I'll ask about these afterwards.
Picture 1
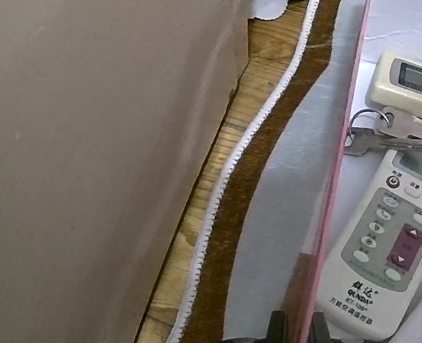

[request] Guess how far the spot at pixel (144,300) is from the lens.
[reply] 244 mm
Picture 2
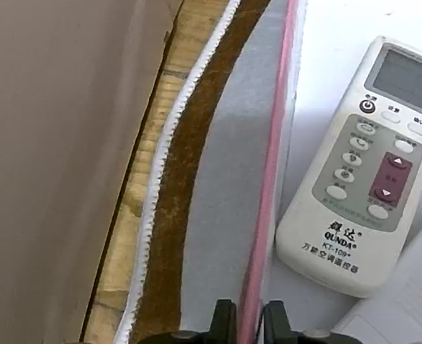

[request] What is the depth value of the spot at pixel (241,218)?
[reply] 242 mm
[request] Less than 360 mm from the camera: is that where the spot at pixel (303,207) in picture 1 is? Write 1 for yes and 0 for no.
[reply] 1
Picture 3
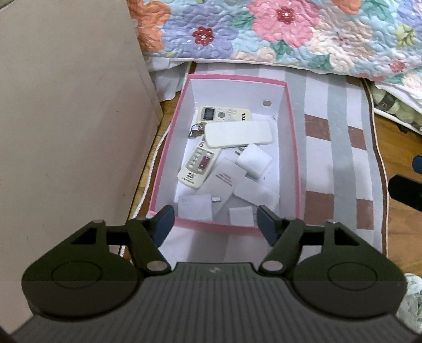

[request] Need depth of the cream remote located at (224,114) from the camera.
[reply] 454 mm
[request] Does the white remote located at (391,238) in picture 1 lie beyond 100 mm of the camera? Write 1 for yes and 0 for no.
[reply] 1
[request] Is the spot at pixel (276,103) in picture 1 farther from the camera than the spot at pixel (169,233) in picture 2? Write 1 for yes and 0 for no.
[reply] 1
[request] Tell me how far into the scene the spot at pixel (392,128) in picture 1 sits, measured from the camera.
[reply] 267 mm
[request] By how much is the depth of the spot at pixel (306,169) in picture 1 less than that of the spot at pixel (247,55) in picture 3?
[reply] 131 mm
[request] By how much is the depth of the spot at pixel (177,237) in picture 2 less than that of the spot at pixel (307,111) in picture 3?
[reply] 212 mm
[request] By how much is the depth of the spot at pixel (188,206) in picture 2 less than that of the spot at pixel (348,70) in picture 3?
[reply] 79 mm
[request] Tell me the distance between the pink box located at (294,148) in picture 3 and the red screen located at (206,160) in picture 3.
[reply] 179 mm
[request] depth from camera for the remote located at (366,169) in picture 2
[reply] 224 mm
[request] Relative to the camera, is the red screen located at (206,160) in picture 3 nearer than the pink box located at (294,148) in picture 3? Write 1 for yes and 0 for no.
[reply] 0
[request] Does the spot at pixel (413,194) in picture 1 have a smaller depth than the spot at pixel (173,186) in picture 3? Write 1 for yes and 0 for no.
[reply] 1
